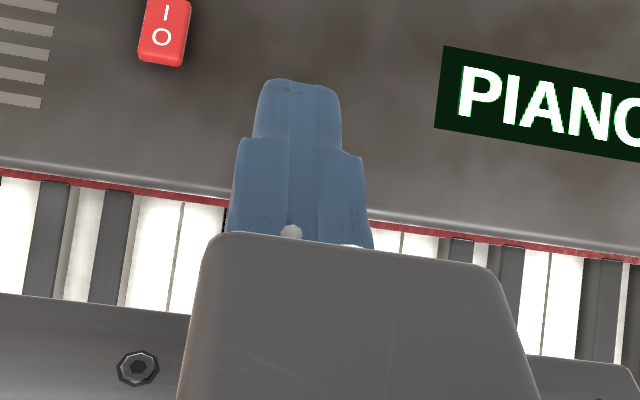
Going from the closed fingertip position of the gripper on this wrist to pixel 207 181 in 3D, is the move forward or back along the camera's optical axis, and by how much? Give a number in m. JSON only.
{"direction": "forward", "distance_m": 0.060}

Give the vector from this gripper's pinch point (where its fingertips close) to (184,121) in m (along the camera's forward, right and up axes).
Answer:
(0.060, -0.044, 0.009)

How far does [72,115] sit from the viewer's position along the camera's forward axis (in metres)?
0.210

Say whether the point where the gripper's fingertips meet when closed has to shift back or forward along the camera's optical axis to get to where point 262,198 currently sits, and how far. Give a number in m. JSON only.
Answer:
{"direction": "back", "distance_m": 0.048}

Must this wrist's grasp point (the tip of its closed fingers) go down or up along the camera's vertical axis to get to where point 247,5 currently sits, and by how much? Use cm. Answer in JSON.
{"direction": "up", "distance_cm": 5.6}

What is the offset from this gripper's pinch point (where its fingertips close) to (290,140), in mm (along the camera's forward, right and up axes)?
(-30, 1, -7)

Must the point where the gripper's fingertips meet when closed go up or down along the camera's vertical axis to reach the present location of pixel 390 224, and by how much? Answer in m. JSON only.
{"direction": "down", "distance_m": 0.031}

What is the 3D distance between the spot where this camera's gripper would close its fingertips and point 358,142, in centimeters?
7.4

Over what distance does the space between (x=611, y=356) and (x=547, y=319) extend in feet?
0.098

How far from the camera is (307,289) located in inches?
2.05

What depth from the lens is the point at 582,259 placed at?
26.0 cm

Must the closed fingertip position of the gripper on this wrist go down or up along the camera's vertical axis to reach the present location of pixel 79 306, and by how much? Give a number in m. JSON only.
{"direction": "down", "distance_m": 0.034}

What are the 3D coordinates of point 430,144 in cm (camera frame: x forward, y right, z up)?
(23.2, 4.5, 2.3)

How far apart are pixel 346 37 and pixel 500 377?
0.197m

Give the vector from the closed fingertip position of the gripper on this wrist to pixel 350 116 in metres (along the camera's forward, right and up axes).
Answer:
(0.070, 0.020, 0.013)

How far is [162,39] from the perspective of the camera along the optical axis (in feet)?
0.681

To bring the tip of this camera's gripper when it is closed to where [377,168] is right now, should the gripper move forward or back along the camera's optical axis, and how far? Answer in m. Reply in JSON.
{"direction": "forward", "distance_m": 0.071}

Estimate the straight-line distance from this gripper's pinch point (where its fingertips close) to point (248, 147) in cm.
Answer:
3.9

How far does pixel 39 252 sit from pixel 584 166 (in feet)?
0.731

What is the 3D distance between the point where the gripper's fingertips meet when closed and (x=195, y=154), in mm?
72
